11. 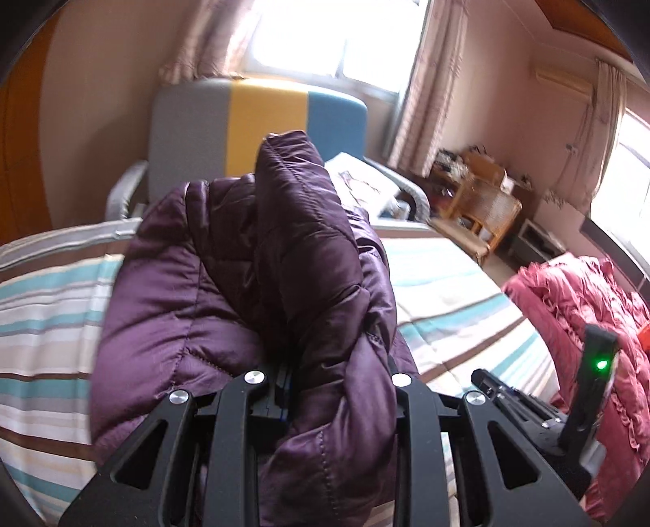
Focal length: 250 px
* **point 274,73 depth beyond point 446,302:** 67.7 centimetres.
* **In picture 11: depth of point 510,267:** 187.2 centimetres.
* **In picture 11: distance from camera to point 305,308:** 9.7 centimetres.
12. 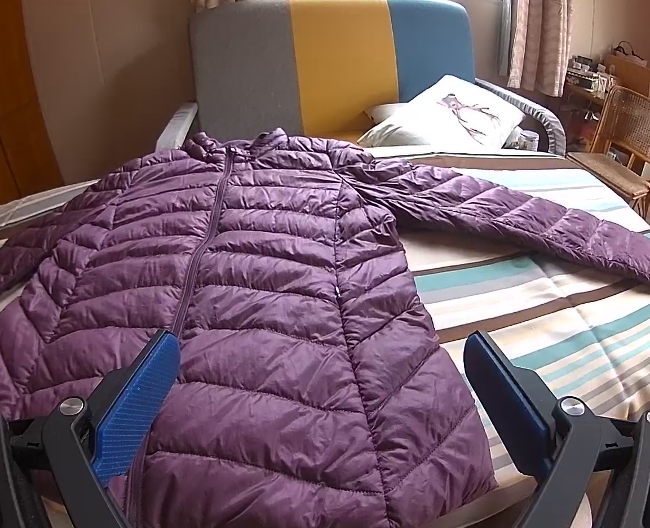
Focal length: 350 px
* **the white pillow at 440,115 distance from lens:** 85.4 centimetres.
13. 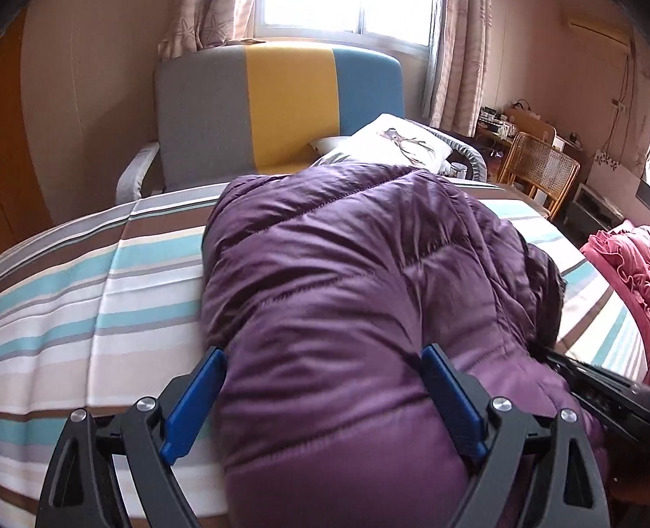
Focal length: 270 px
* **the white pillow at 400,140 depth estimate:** 79.4 centimetres.
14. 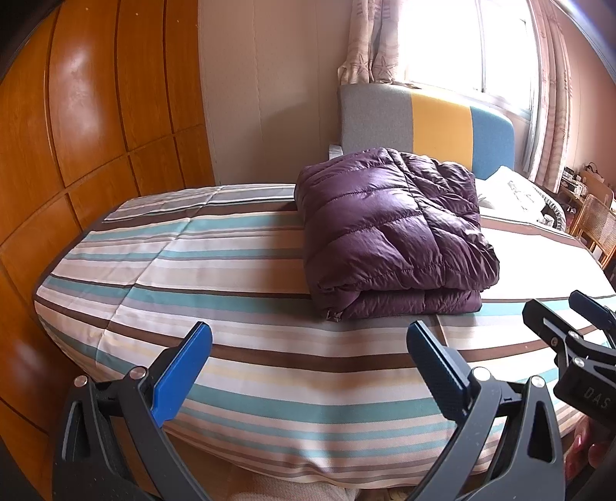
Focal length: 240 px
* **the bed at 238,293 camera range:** 30.6 centimetres.
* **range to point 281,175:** 153.7 centimetres.
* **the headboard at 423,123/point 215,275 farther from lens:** The headboard at 423,123.
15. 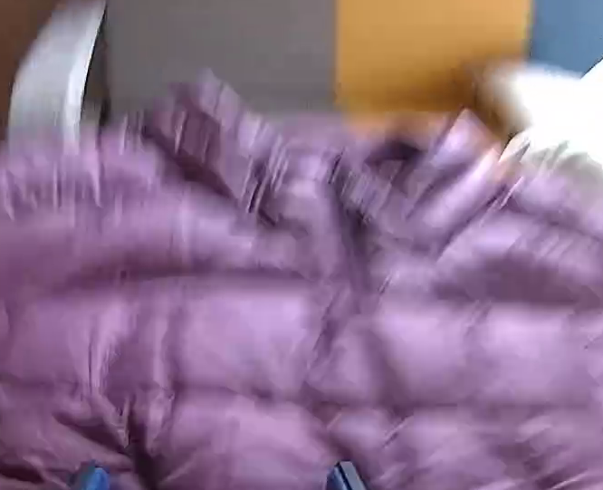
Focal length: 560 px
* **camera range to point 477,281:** 21.6 centimetres.
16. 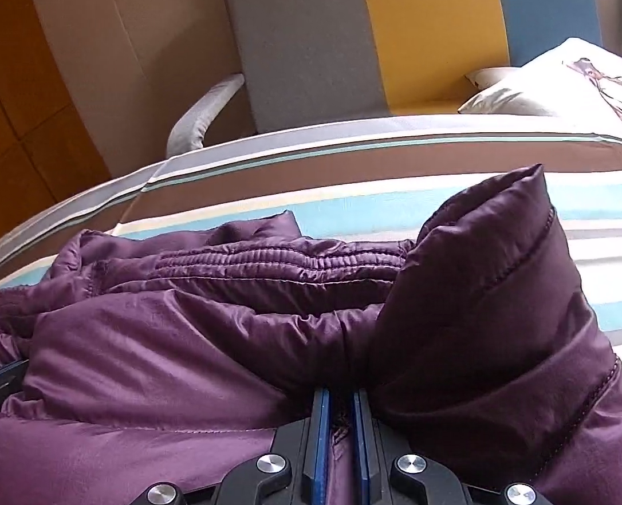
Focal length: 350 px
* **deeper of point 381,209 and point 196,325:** Point 381,209.
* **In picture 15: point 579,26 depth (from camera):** 94.4 centimetres.
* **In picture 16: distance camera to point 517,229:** 7.8 centimetres.
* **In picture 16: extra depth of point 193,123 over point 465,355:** 53.0 centimetres.
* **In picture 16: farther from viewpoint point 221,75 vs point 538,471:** Point 221,75.
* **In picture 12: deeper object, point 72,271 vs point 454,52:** Point 454,52.
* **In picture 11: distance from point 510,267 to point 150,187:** 271.3 centimetres.
